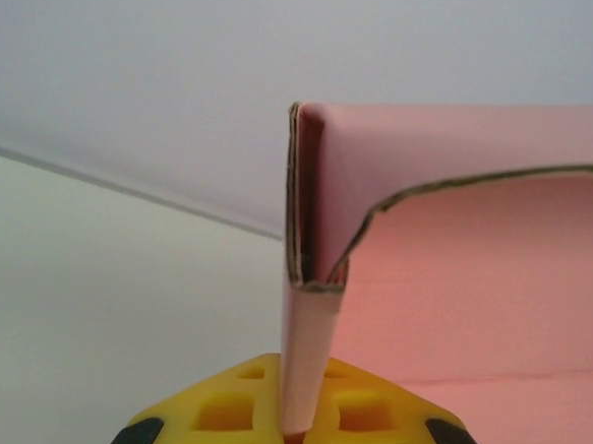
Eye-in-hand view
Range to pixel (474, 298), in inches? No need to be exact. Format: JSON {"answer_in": 5}
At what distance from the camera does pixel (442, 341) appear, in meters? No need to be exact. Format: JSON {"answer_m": 0.15}
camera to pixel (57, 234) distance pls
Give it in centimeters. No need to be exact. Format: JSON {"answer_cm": 40}
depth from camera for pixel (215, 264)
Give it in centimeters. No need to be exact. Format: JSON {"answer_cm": 47}
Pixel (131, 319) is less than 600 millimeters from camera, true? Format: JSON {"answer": true}
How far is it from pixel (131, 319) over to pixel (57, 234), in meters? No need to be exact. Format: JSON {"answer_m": 0.12}
